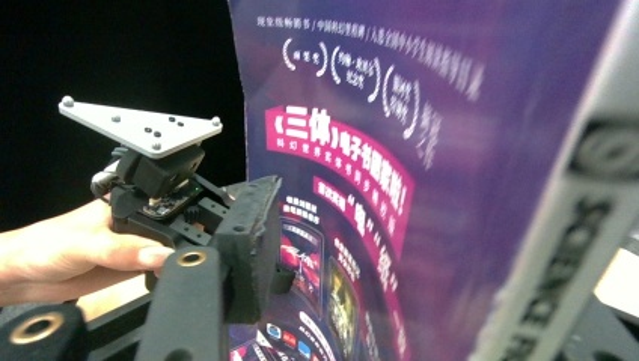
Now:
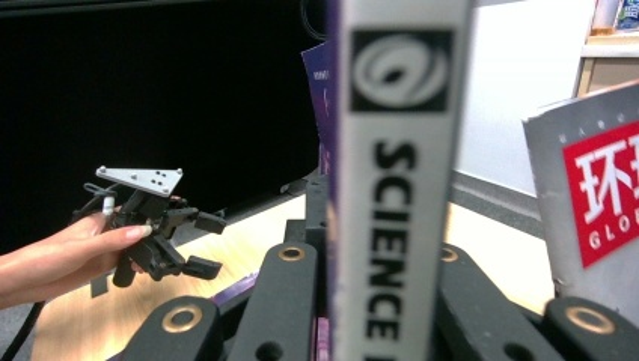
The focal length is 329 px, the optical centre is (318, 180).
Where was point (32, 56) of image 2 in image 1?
out of view
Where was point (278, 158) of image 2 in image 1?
hidden
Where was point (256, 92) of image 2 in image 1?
hidden
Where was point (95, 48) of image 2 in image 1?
out of view
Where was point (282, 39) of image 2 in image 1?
out of view
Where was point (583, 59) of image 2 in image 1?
out of view
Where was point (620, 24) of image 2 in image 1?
out of view
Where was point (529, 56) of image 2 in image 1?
out of view
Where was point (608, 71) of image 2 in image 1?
out of view
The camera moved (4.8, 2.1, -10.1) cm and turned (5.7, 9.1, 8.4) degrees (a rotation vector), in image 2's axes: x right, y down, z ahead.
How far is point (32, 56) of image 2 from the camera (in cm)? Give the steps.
Same point in image 1: out of view, so can't triangulate
Estimated depth ≈ 98.4 cm
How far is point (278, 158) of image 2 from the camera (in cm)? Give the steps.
Same point in image 1: hidden, so can't triangulate
Estimated depth ≈ 165.9 cm
